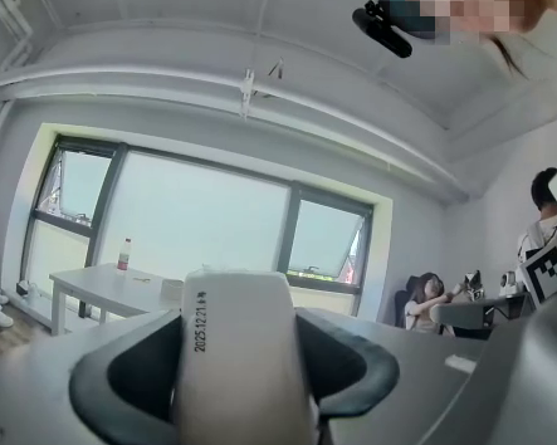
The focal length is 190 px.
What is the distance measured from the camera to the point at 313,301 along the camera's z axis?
1.774 metres

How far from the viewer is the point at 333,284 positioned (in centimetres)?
179.4

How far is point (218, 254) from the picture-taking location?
1.574m

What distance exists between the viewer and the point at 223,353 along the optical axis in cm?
8.0

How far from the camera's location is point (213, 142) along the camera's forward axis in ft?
4.245

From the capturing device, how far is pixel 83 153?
1.166 metres

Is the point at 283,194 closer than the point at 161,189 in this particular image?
No

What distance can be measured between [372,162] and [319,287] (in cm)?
122.6

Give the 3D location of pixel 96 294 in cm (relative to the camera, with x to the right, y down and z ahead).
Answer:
(-70.7, 30.2, 51.3)

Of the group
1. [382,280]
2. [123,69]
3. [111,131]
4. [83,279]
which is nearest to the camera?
[83,279]

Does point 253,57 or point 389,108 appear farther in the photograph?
point 389,108

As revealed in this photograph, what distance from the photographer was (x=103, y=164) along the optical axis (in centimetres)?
128.7

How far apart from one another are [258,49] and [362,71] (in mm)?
829

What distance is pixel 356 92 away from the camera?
1.143 metres

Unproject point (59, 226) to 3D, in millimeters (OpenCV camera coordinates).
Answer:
(-1959, 52, 1027)

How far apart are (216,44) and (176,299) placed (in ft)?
5.862

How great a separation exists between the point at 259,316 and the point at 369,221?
83.60 inches

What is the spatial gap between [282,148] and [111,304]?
4.837ft

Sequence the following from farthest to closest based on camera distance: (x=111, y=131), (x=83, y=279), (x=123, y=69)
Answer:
(x=111, y=131) > (x=123, y=69) > (x=83, y=279)

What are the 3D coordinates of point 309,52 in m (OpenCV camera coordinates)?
(0.282, -1.205, 1.105)

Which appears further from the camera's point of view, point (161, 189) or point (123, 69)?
point (161, 189)

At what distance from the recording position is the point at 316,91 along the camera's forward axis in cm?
102.6

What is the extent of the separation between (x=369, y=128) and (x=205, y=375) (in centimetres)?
144.8
